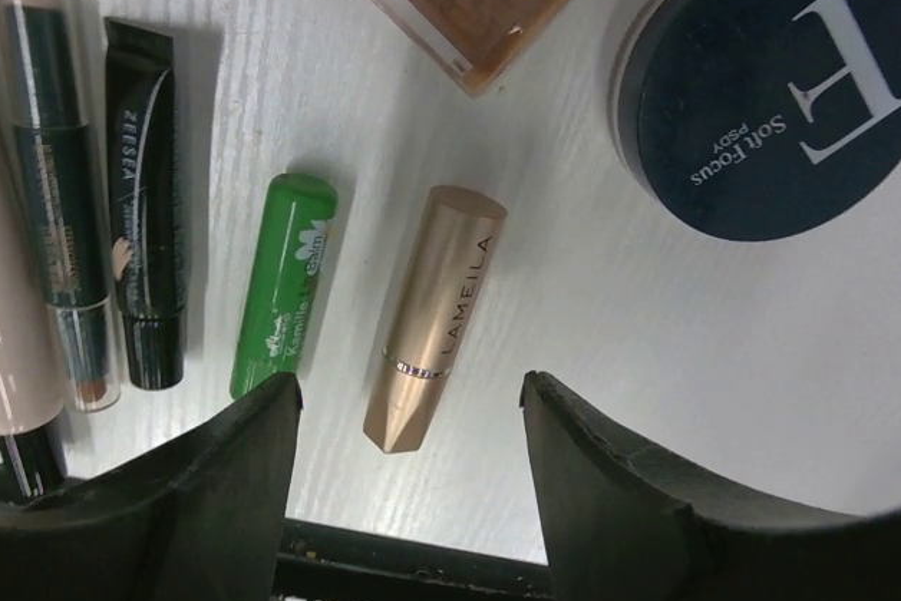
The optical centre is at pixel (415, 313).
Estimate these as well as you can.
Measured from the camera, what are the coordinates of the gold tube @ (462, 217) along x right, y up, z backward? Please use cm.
(1.2, 2.4, -15.3)

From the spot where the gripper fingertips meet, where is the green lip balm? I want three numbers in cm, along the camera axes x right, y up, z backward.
(-2.6, 4.5, -0.4)

